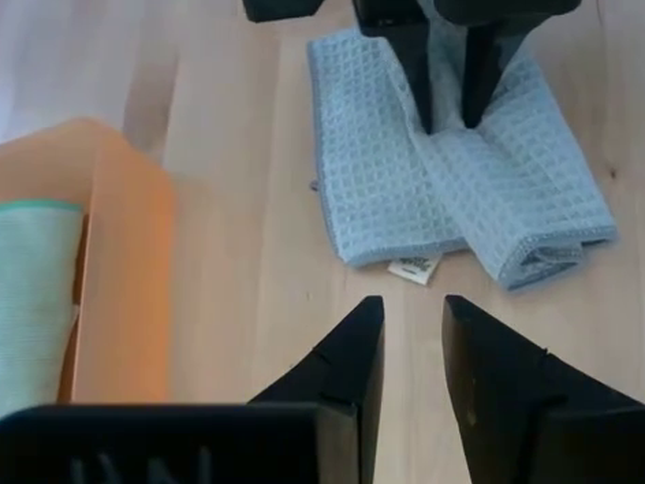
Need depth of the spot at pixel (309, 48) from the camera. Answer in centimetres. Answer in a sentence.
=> Measured from the camera, the spot at pixel (309, 48) is 31.8 cm away.
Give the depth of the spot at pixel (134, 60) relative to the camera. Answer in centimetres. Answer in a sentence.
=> The camera sees the spot at pixel (134, 60) at a depth of 39.9 cm.
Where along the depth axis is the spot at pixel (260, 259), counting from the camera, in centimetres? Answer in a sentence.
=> Seen from the camera, the spot at pixel (260, 259) lies at a depth of 29.5 cm.
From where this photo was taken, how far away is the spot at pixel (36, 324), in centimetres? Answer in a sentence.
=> Measured from the camera, the spot at pixel (36, 324) is 31.0 cm away.
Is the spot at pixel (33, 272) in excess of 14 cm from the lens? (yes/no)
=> yes
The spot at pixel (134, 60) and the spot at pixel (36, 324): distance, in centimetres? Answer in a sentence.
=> In the real scene, the spot at pixel (134, 60) and the spot at pixel (36, 324) are separated by 23.1 cm, point to point.
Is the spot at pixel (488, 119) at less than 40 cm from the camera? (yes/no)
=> yes
